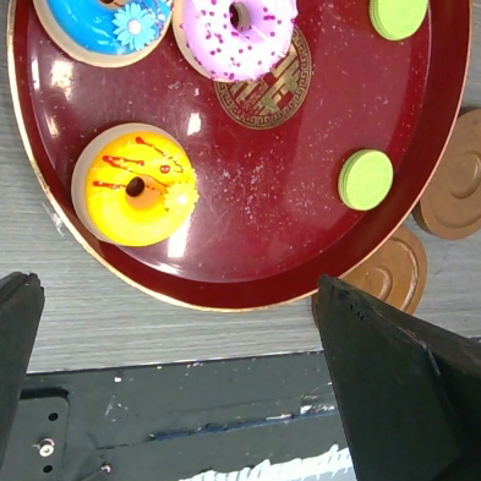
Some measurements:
To reach the blue donut at (x=116, y=29), which is stationary, would the red tray at (x=272, y=228) move closer to the camera or farther from the camera?
Answer:
Closer
Is the yellow donut at (x=135, y=195) too wide to grasp if the fingers open to 10 centimetres? Write 1 for yes and 0 for no.
Answer:
0
Would a person carrying the gold emblem over to the yellow donut at (x=135, y=195) have to move it toward the right or the left side of the photo?
Answer:
Left
Can you tell me if the gold emblem is right or left of the blue donut at (x=116, y=29) in this shot?
Answer:
Right
When the blue donut at (x=116, y=29) is moved to the red tray at (x=272, y=228), does it go right or left in the photo?
Answer:
Right
Regarding the picture, is the red tray at (x=272, y=228) down or up from the blue donut at (x=116, y=29)?
Answer:
Down
